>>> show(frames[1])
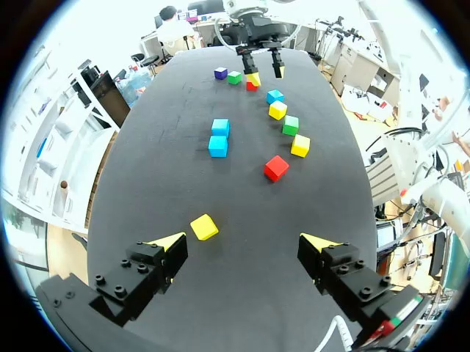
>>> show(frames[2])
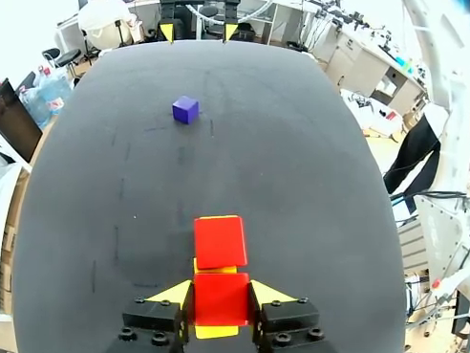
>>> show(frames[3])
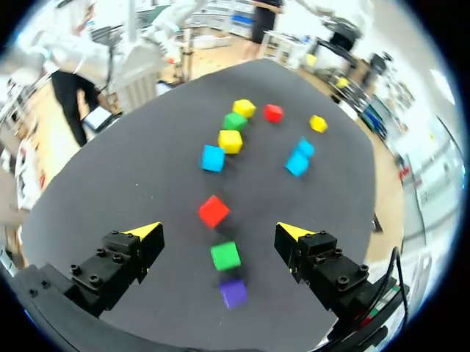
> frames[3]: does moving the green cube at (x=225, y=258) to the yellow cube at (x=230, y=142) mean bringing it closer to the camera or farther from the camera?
farther
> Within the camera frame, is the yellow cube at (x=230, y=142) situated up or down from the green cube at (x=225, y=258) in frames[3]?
up
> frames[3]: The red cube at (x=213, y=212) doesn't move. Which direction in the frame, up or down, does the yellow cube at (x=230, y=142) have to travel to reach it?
down
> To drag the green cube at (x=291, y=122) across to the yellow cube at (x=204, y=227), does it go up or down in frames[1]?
down
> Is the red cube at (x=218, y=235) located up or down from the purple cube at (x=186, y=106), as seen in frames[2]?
down
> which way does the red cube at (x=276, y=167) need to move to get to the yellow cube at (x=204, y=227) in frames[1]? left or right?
left
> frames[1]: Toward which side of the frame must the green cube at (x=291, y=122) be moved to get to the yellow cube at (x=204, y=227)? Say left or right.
left
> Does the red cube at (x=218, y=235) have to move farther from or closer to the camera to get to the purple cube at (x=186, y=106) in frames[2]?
farther
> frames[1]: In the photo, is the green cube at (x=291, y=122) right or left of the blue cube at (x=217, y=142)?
right
